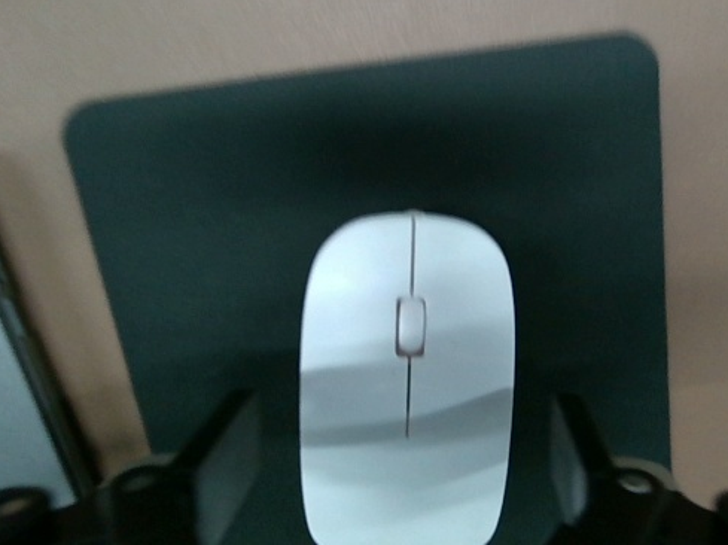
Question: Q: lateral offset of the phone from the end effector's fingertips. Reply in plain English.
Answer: Looks like 10.8 centimeters left.

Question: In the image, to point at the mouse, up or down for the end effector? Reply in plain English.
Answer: Shift up, then it points at the mouse.

